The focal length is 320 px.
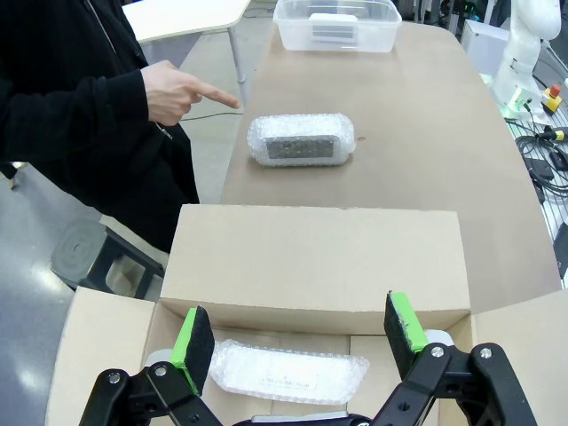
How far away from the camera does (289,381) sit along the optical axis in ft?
0.992

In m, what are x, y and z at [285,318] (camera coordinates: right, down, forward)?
(0.002, 0.113, 0.348)

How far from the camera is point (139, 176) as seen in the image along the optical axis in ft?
1.966

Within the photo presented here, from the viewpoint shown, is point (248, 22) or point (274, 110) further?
point (248, 22)

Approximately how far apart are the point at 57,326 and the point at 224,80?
2.055 m

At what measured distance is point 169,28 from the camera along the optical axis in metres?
1.022

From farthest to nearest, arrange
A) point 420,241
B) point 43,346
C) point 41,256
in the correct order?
point 41,256 > point 43,346 > point 420,241

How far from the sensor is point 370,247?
342 millimetres

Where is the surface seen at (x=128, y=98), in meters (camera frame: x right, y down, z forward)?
(-0.213, -0.163, 0.386)

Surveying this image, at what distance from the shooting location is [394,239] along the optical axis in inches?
13.55

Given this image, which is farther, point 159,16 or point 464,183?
point 159,16

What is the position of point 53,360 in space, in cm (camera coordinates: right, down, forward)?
(-120.3, 75.4, 125.3)

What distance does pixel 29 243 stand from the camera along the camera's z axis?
1.656 m

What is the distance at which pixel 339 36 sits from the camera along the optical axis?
0.707 metres

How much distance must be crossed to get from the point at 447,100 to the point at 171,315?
0.693 metres

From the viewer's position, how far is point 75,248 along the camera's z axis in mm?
1106

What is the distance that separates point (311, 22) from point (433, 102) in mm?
344

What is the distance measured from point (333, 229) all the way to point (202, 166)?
1607mm

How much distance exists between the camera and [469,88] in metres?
0.656

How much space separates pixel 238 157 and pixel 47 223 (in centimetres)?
188.5

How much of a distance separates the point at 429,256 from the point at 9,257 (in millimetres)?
2424

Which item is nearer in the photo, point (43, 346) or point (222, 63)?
point (43, 346)

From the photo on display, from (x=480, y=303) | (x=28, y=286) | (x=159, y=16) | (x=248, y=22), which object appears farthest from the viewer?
(x=248, y=22)
